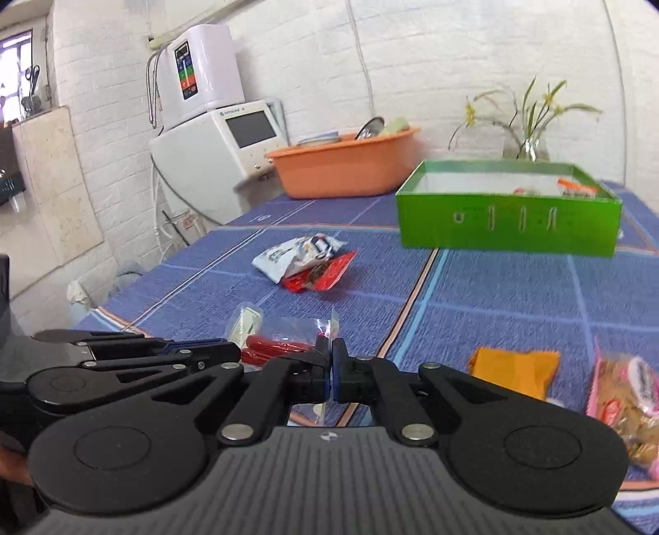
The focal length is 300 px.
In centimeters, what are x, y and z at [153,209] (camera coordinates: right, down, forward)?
(-67.1, -21.9, 101.6)

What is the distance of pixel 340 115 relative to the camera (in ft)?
2.560

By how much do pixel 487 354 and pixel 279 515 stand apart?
0.581 feet

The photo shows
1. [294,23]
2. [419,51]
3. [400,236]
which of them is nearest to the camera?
[400,236]

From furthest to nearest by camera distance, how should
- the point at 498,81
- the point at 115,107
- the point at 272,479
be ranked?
the point at 115,107, the point at 498,81, the point at 272,479

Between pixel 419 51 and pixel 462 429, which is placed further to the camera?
pixel 419 51

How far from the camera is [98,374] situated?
10.4cm

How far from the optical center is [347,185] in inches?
23.34

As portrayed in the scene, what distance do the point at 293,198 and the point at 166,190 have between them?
1.882 feet

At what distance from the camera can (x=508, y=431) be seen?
0.050m

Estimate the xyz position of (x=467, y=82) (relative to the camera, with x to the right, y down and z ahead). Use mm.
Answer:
(320, -431, 570)

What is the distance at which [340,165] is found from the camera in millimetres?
566

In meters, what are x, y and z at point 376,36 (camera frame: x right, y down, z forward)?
(0.116, -0.582, 0.607)

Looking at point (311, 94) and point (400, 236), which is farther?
point (311, 94)

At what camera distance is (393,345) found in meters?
0.228

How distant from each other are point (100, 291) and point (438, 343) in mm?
1074

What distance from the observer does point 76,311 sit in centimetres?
68.8

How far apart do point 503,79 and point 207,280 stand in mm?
729

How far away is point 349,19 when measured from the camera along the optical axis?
60.9cm

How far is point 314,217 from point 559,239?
0.398 m

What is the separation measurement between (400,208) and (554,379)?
247 millimetres

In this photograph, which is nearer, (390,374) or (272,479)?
(272,479)

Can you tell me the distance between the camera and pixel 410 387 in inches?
2.96
